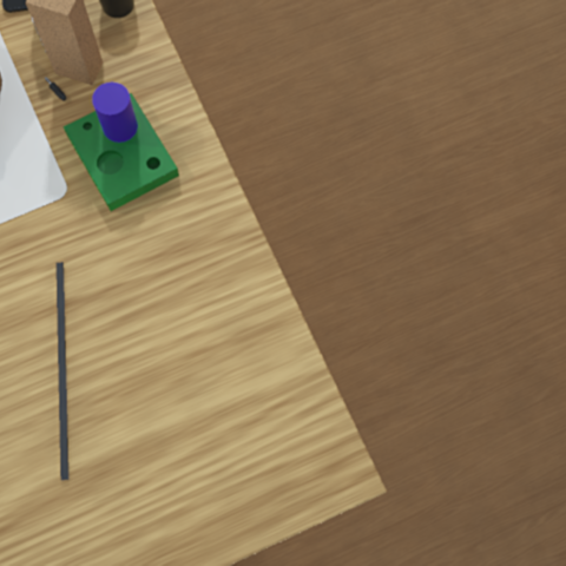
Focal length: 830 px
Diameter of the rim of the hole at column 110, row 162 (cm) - 3.4cm
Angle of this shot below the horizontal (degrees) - 71°
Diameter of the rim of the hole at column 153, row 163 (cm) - 1.8cm
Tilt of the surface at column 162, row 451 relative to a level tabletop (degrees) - 0°
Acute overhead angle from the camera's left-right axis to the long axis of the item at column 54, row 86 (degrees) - 49°
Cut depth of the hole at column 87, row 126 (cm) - 0.8cm
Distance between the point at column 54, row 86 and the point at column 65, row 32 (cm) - 10.7cm
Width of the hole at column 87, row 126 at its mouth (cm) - 1.2cm
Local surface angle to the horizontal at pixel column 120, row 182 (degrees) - 0°
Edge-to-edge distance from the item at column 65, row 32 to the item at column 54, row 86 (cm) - 1.2cm
